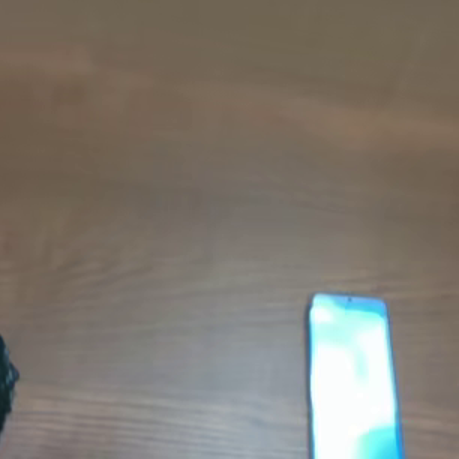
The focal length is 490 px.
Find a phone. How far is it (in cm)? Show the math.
Pixel: (354, 399)
Endpoints: (309, 377), (393, 374)
Size in the image = sqrt((393 - 309)^2 + (377 - 374)^2) = 84 px
Real size ≈ 7.6 cm
Distance = focal length * real size / size in the image = 490 * 7.6 / 84 = 44.3 cm
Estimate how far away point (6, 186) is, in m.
0.467
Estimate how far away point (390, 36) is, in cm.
55.7
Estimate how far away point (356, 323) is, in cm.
45.1
